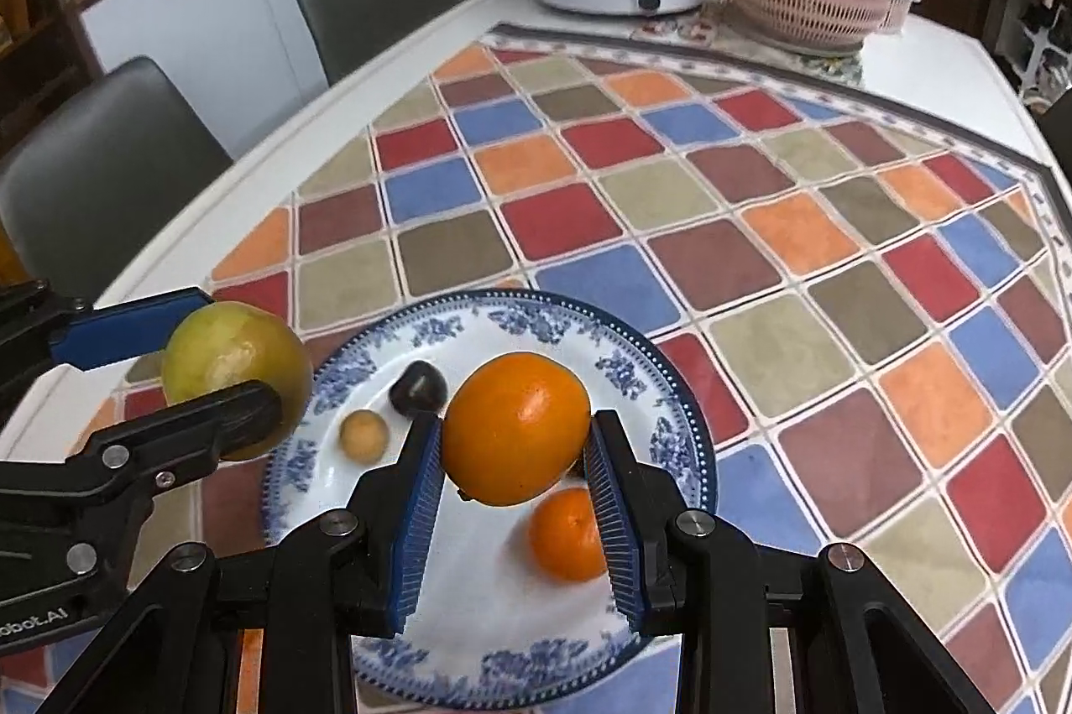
**Question:** I want to know how far the smooth round orange at (x=518, y=422) is from the blue-patterned white plate at (x=495, y=634). Tell me briefly.
**Answer:** roughly 5.4 inches

**Question:** what is distance of the pink basket at (x=798, y=9) to the camera
Tell me briefly.
**Answer:** Depth: 17.5 inches.

**Question:** How wide should I open the fingers to get around the smooth round orange at (x=518, y=422)? Tell me briefly.
**Answer:** 1.4 inches, roughly.

